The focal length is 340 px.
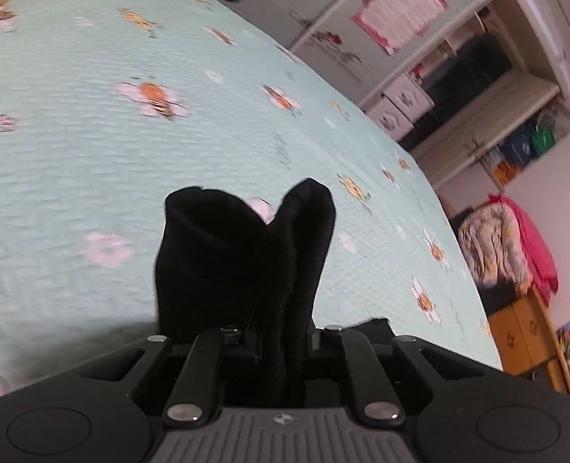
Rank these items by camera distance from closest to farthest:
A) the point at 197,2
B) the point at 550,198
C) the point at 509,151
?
the point at 197,2, the point at 550,198, the point at 509,151

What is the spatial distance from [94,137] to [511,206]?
7.604 ft

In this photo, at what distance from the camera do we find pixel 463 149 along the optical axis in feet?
9.593

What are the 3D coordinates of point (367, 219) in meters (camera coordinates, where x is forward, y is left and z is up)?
(0.899, -0.225, 0.034)

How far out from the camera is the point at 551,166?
87.55 inches

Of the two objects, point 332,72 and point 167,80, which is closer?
point 167,80

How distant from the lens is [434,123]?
3788mm

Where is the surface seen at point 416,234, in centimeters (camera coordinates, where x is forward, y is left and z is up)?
(113.4, -46.9, -1.0)

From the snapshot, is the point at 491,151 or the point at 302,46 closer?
the point at 302,46

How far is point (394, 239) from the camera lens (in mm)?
954

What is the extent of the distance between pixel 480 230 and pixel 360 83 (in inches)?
57.43

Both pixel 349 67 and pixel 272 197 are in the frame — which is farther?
pixel 349 67

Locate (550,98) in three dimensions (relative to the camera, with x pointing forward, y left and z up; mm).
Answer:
(2208, -2482, 1245)

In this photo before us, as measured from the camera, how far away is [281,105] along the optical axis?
963 mm

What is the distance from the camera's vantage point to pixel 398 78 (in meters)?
2.393

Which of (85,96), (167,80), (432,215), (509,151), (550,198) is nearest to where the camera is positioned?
(85,96)

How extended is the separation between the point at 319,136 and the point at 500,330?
152.8 cm

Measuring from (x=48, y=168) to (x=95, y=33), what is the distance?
1.378 feet

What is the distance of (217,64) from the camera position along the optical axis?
837mm

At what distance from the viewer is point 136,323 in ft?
1.055

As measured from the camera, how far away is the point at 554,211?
2055 millimetres

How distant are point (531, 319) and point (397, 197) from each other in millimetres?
1150

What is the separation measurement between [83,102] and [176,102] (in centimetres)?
20.7
